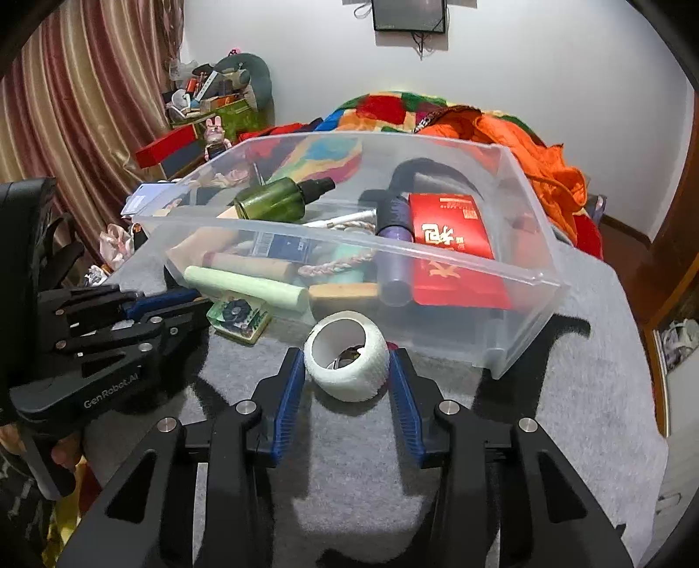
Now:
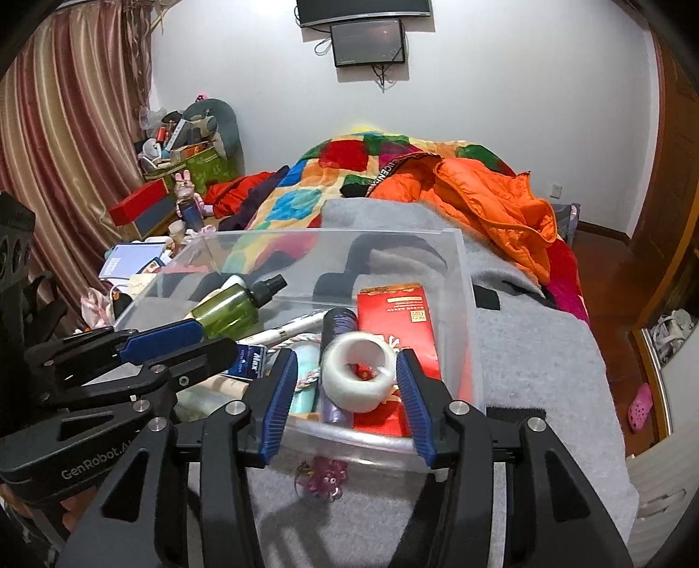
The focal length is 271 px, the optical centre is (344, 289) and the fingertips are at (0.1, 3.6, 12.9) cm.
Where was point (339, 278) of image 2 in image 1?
[384, 193]
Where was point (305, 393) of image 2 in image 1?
[354, 271]
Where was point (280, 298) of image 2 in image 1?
[324, 203]
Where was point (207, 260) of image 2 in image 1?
[250, 166]
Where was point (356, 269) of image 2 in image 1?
[400, 187]
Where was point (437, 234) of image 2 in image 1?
[487, 149]
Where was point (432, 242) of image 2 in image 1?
[480, 159]
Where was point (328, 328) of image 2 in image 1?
[384, 209]
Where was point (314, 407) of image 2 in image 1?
[366, 280]
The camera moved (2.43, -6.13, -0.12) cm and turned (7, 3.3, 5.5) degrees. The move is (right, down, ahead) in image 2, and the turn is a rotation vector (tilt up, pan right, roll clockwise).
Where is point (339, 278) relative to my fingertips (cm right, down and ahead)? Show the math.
In image 1: (384, 193)
Lens distortion: too large to triangulate
Depth by eye: about 24.8 cm
Right of the camera = (x - centre x) * depth / focal length = (339 - 344) * 24.8 / 271 = -0.5 cm
Down from the camera = (y - centre y) * depth / focal length = (278 - 289) * 24.8 / 271 = -1.0 cm
Offset = (right, down, depth) - fingertips = (-0.5, -1.0, 24.8) - (0.1, 3.6, 12.9) = (-0.6, -4.6, 11.9) cm
If I closed now, would that point be between the fingertips? no
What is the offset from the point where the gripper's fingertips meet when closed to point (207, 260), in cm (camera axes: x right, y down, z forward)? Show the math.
In image 1: (250, 166)
Lens distortion: too large to triangulate
Depth by eye: about 27.2 cm
Right of the camera: about -15.1 cm
Down from the camera: about -3.3 cm
Offset = (right, down, depth) - fingertips = (-15.1, -3.3, 27.2) - (0.1, 3.6, 12.9) = (-15.2, -6.9, 14.3) cm
If I closed now, would that point be between the fingertips? no
